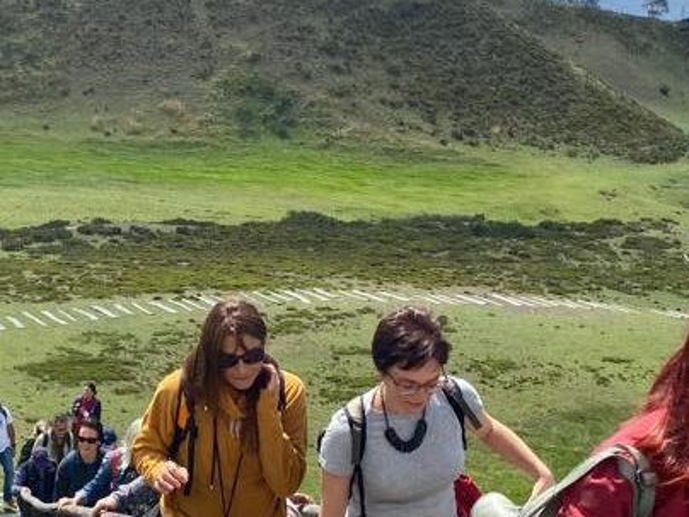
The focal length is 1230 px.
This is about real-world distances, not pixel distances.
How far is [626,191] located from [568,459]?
57.1 meters

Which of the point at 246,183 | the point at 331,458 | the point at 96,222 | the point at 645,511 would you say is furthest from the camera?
the point at 246,183

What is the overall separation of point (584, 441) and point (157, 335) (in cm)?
1211

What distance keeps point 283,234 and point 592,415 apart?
98.0 ft

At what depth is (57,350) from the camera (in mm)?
30466

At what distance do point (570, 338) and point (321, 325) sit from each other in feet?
22.1

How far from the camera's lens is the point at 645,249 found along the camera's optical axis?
5830 cm

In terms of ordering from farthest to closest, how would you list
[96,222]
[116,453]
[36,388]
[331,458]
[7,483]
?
[96,222] > [36,388] > [7,483] > [116,453] > [331,458]

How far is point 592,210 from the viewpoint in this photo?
239ft

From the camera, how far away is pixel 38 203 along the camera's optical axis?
59.6 metres

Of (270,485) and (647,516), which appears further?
(270,485)

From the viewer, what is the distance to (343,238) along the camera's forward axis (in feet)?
187

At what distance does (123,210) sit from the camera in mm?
59879

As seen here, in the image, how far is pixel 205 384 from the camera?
671 cm

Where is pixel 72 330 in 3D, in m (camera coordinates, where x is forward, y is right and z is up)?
(32.90, -7.41, -1.97)

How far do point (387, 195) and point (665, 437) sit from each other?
7047cm

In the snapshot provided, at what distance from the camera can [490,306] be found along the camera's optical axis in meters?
39.2

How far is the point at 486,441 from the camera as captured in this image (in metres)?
6.93

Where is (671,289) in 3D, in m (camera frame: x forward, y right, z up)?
(47.63, 11.76, -1.13)

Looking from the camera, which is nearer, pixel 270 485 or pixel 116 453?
pixel 270 485

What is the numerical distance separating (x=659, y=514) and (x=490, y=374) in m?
26.8

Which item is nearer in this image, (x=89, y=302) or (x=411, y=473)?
(x=411, y=473)

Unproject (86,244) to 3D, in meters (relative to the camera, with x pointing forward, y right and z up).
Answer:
(50.01, -10.68, 0.57)
